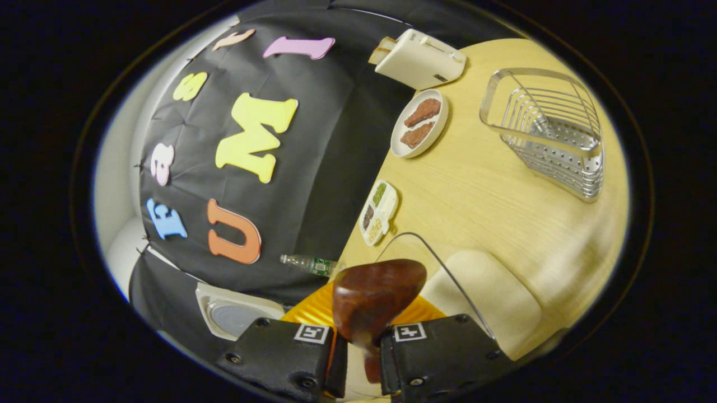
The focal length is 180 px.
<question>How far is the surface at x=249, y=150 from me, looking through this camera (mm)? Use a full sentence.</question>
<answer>The estimated depth of the surface at x=249, y=150 from the camera is 578 mm.</answer>
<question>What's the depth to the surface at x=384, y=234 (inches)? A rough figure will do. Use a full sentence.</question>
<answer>Looking through the camera, the surface at x=384, y=234 is about 16 in away.</answer>
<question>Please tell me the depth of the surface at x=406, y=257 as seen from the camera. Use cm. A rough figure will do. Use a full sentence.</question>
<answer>Relative to the camera, the surface at x=406, y=257 sits at a depth of 31 cm.</answer>
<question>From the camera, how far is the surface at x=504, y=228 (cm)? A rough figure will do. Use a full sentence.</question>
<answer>The distance between the lens and the surface at x=504, y=228 is 15 cm.</answer>
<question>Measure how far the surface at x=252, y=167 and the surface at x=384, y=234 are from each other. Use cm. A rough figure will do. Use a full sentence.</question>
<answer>The surface at x=252, y=167 and the surface at x=384, y=234 are 56 cm apart.</answer>
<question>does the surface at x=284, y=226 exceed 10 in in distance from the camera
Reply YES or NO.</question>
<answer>YES</answer>
